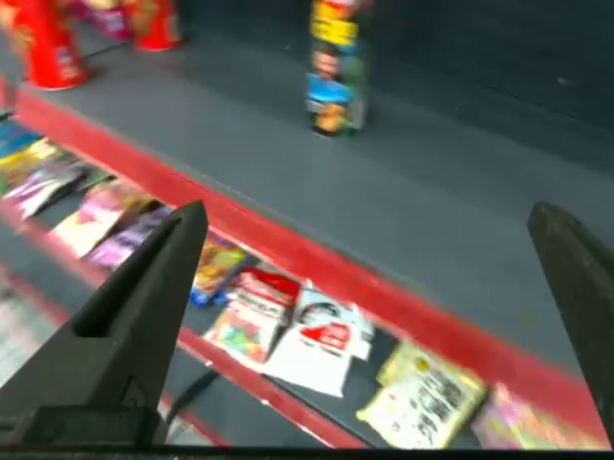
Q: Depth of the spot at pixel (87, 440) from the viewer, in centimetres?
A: It's roughly 6.3 centimetres from the lens.
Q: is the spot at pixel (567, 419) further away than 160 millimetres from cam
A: Yes
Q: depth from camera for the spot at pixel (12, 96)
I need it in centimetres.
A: Maybe 56.2 centimetres.
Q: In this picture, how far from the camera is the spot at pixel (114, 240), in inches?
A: Estimated at 35.9 inches.
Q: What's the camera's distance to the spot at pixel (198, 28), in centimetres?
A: Its depth is about 71.1 centimetres.
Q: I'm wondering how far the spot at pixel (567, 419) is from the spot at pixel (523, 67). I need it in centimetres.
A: Roughly 38.8 centimetres in a straight line.
